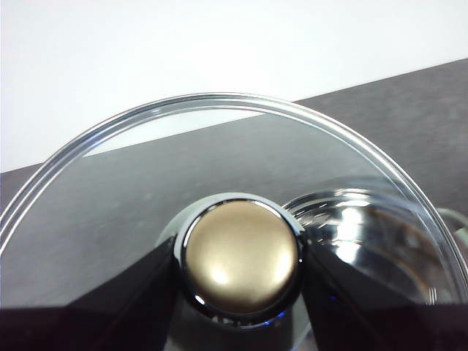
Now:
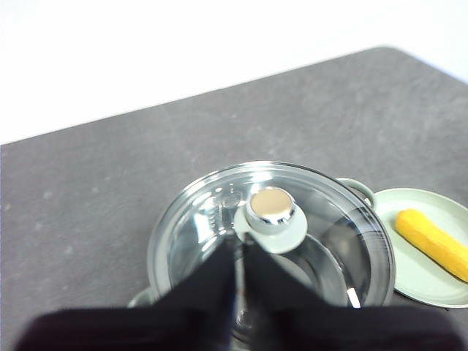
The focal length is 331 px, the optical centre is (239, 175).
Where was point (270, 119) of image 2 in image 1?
hidden
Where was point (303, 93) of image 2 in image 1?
[390, 105]
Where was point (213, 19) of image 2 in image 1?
[300, 34]
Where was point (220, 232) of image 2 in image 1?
hidden
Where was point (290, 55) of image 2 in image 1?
[377, 65]
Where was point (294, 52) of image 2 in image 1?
[381, 61]
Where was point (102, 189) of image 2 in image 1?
[193, 197]
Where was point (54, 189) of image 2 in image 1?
[153, 195]
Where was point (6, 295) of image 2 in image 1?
hidden
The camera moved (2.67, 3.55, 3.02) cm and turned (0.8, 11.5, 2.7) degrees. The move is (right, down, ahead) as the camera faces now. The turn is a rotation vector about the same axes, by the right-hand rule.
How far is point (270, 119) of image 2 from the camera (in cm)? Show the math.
In image 1: hidden, so can't triangulate
Depth by eye ≈ 74.2 cm
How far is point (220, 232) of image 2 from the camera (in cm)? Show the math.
In image 1: hidden, so can't triangulate
Depth by eye ≈ 40.9 cm
